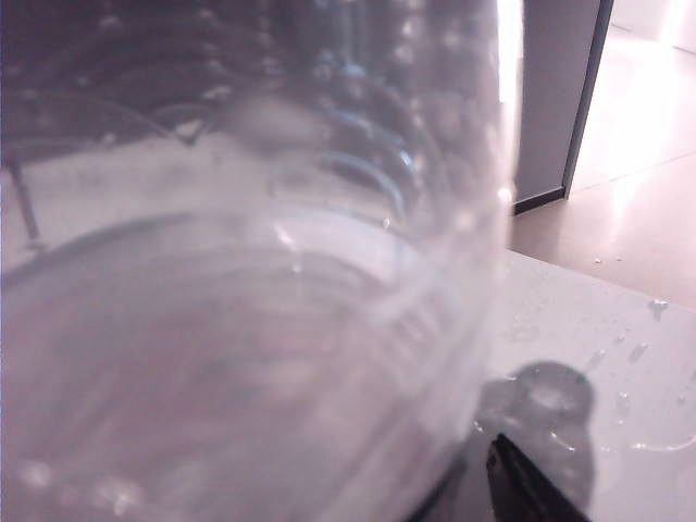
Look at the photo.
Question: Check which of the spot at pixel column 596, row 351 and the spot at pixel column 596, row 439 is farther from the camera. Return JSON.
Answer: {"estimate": "spot at pixel column 596, row 351"}

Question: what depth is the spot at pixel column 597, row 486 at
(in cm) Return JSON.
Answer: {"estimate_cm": 19.4}

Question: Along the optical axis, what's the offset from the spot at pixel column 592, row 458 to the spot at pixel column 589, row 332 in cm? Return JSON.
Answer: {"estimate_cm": 7.0}

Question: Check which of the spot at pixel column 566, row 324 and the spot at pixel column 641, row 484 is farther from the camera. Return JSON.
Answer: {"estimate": "spot at pixel column 566, row 324"}

